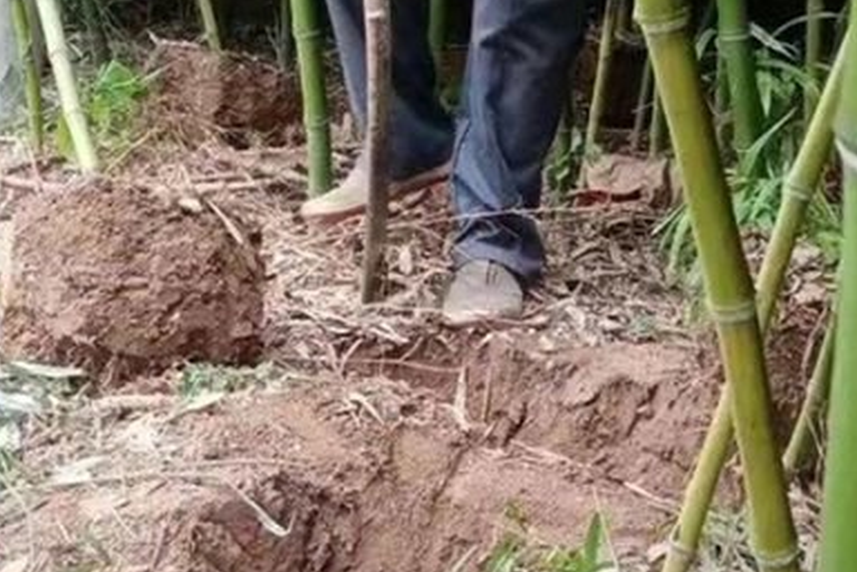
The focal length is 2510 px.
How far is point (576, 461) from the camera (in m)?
3.293
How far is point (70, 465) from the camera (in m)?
3.178
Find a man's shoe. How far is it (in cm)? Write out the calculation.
Position in the image: (353, 193)
Endpoints: (302, 211), (449, 170)
Apparent size = sqrt((449 - 302)^2 + (211 - 170)^2) = 153 px
True size: about 24.5 cm
Depth = focal length * true size / apparent size = 2510 * 24.5 / 153 = 401.9 cm
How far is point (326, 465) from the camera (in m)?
3.129
